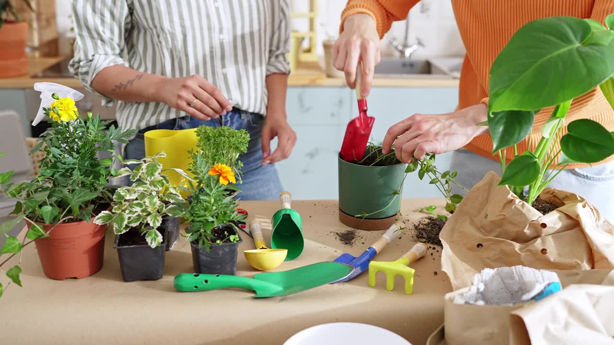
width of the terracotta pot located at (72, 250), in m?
0.111 m
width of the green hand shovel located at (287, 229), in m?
0.055 m
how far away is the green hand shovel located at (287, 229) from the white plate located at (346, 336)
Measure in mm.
338 mm
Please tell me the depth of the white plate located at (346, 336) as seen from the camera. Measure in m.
1.149 m
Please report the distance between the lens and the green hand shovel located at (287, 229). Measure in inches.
56.8 in
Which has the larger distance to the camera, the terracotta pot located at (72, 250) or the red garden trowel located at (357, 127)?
the red garden trowel
